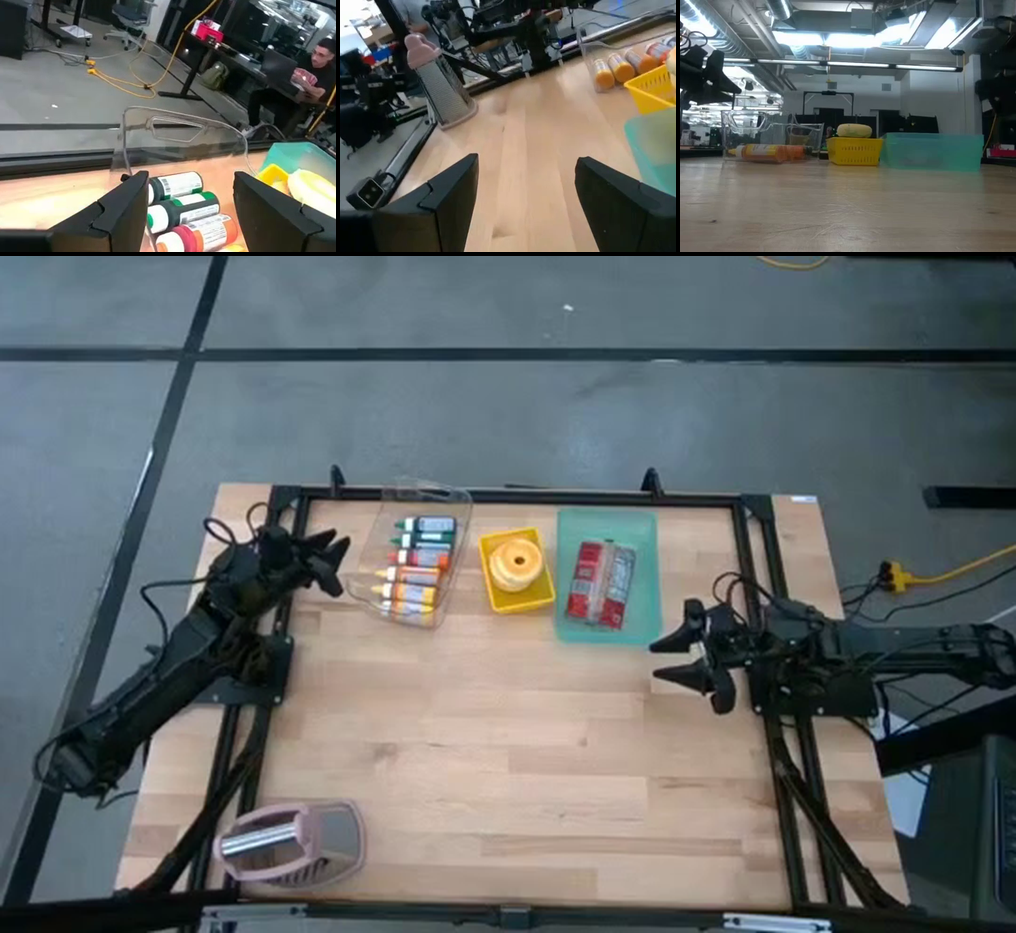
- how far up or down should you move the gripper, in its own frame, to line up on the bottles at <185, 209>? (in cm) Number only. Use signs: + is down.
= 11.4
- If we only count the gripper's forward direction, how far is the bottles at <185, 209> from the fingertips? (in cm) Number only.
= 13.7
